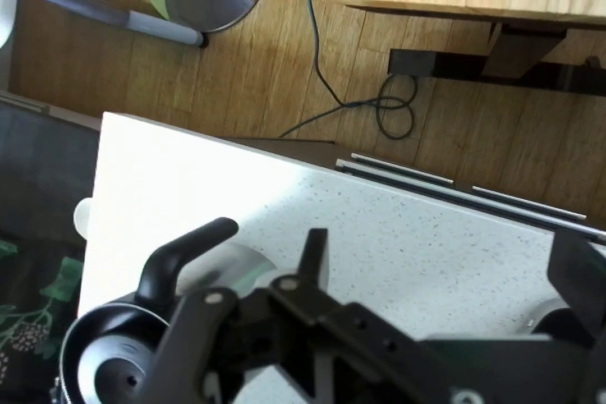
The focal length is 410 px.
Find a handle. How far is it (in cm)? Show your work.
Pixel: (184, 256)
Edges: (143, 303), (212, 220)
Size in the image = √((212 − 143)² + (303 − 220)²) = 108 px
True size ≈ 9.7 cm
Distance = focal length × true size / size in the image = 410 × 9.7 / 108 = 36.8 cm
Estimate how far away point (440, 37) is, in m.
1.268
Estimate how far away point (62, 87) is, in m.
1.576
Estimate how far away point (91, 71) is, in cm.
154.3
